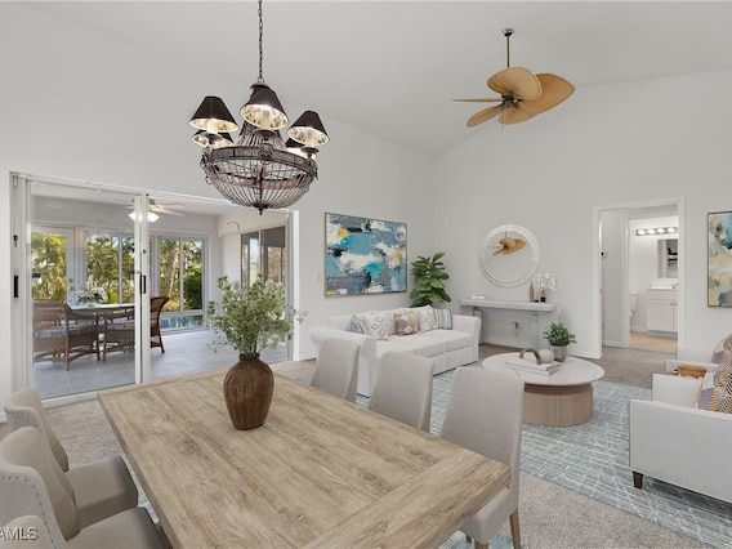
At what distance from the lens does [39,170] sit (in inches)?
136

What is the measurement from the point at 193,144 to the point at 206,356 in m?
3.32

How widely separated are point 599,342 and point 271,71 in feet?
19.9

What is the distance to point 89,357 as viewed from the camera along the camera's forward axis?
13.4 feet

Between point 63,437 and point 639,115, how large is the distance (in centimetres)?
766

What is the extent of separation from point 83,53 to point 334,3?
2582mm

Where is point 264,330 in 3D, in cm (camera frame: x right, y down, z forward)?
(-43, 24, 155)

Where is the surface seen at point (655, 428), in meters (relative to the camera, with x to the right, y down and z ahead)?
(1.69, 0.90, 2.17)

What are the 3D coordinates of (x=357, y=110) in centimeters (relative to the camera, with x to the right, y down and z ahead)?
(-13, -253, 565)

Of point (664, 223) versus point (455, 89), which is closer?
point (455, 89)

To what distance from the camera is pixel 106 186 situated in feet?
12.6

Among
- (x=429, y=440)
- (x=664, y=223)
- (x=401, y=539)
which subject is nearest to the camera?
(x=401, y=539)

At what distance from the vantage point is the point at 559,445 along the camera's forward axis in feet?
9.34

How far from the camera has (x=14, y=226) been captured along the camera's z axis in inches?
135

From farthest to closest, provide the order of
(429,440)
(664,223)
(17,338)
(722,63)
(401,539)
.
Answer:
(664,223)
(722,63)
(17,338)
(429,440)
(401,539)

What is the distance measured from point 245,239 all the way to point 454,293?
15.9 ft

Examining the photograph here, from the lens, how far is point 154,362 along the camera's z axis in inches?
214

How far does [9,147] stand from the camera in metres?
3.32

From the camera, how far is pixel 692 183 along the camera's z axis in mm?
4971

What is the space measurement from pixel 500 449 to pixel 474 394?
24 cm

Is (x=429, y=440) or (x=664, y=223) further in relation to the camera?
(x=664, y=223)

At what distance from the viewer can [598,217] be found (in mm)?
5682
